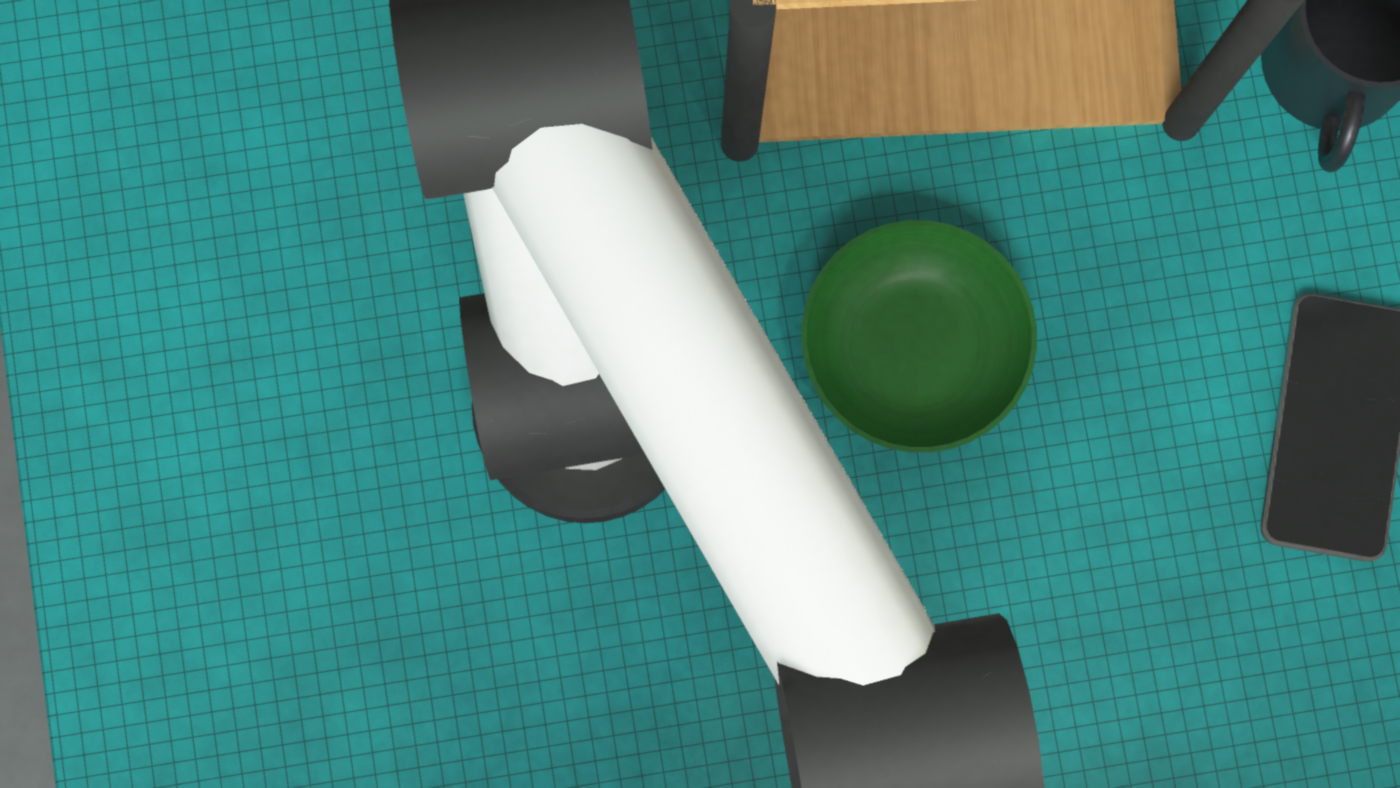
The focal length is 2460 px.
Q1. Is the phone at (1336, 430) nearer than 2 meters to the camera or not? Reply YES or NO.
A1. YES

Q2. Is the spot at pixel (79, 373) nearer than 2 meters to the camera or not? Reply YES or NO.
A2. YES

Q3. Is the mug at (1322, 85) nearer than 0.6 meters to the camera or not? Reply YES or NO.
A3. NO

Q4. Is the bowl at (919, 336) nearer than 0.7 meters to the camera or not? Reply YES or NO.
A4. NO

Q5. Is the spot at pixel (1355, 95) nearer than 3 meters to the camera or not? Reply YES or NO.
A5. YES

